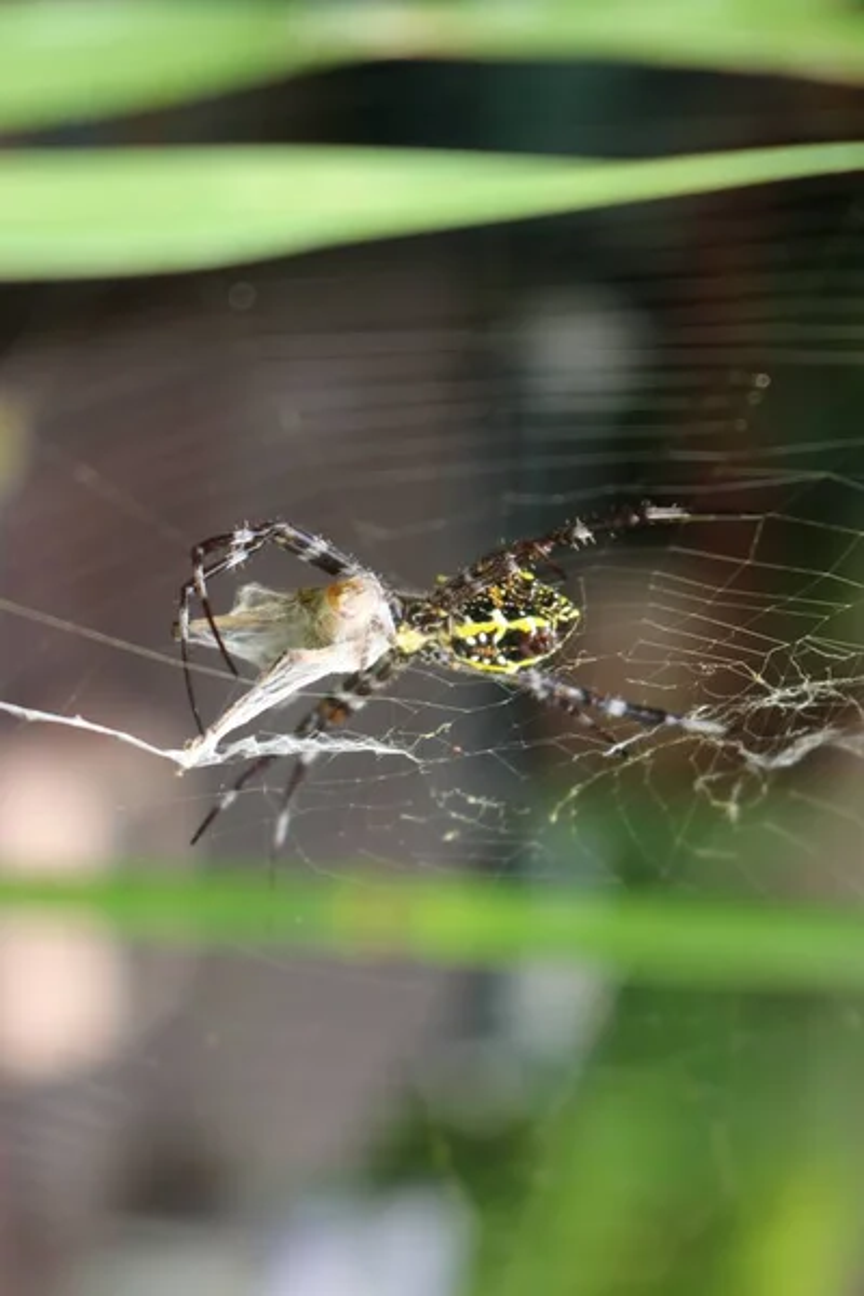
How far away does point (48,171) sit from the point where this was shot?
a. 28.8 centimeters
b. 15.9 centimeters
b. 15.9 centimeters

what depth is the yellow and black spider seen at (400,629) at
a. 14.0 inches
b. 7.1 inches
b. 7.1 inches

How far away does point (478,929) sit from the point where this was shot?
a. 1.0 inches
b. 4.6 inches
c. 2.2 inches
b. 4.6 inches

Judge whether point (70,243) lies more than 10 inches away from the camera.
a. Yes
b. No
b. No

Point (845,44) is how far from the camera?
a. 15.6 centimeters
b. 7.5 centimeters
a. 15.6 centimeters

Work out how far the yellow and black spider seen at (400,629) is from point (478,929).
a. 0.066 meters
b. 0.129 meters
a. 0.066 meters

